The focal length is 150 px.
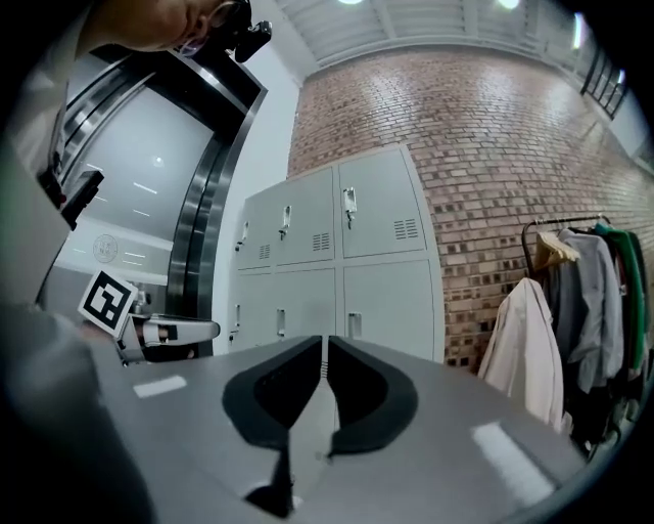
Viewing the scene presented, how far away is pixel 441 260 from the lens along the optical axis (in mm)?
675
